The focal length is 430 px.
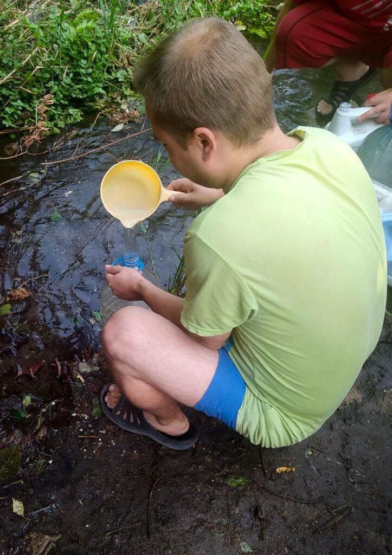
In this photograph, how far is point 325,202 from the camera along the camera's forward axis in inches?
50.6

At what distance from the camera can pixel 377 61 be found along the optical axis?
3.29 metres

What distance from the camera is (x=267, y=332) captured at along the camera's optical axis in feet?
4.70

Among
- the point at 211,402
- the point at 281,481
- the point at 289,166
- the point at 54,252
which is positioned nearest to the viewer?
the point at 289,166

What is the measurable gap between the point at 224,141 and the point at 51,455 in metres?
1.52

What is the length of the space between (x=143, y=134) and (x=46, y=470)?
2542 millimetres

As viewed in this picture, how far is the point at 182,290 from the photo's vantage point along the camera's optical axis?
2.57m

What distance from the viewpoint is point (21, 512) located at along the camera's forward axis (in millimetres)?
1747

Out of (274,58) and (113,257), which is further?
(274,58)

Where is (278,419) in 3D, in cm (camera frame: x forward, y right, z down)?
(161, 31, 53)

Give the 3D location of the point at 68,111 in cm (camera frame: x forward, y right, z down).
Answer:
(342, -102, -132)

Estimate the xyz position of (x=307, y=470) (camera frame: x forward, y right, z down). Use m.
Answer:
(1.97, 0.51, 0.88)

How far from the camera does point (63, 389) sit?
6.94ft

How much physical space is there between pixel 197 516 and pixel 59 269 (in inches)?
60.4

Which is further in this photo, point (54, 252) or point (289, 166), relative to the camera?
point (54, 252)

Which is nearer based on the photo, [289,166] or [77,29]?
[289,166]

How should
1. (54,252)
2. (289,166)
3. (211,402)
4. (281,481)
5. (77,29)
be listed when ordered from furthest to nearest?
1. (77,29)
2. (54,252)
3. (281,481)
4. (211,402)
5. (289,166)

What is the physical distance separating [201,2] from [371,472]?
4273 mm

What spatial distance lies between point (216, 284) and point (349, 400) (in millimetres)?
1328

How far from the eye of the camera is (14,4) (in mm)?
3438

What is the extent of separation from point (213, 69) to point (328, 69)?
11.5 feet

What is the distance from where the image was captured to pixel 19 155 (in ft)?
10.3

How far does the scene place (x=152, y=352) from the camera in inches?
62.2
